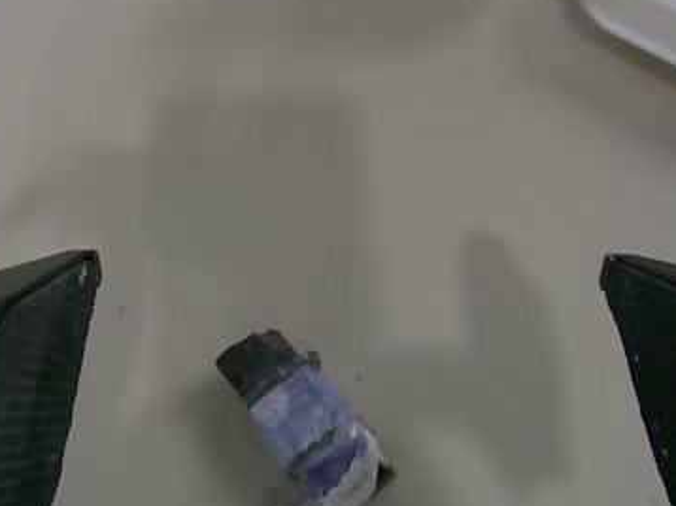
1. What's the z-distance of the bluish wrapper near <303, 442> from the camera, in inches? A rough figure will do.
6 inches.
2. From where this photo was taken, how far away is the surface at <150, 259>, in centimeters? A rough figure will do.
Somewhere near 18 centimeters.
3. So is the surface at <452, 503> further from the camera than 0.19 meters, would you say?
No.
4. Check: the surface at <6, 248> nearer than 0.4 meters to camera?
Yes.
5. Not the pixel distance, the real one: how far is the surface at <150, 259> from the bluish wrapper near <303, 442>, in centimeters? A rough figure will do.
My estimate is 6 centimeters.
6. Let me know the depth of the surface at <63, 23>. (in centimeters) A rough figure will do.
Roughly 22 centimeters.
